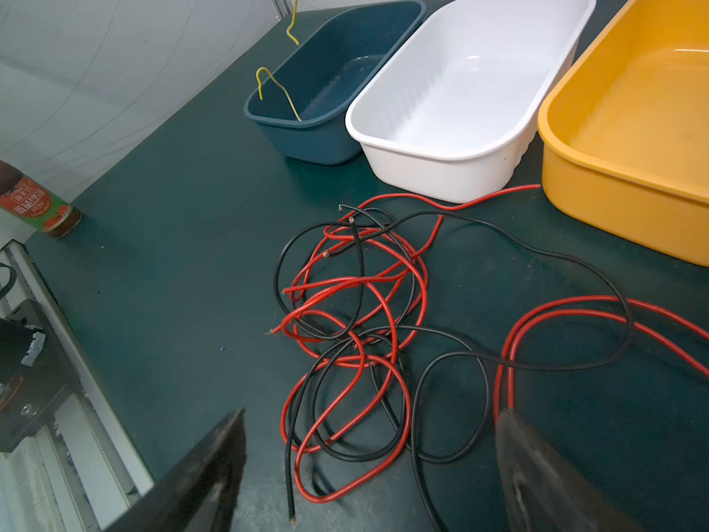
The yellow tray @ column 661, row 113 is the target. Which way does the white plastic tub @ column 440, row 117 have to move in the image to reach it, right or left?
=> right
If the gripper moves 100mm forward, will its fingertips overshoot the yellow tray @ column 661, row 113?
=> No.
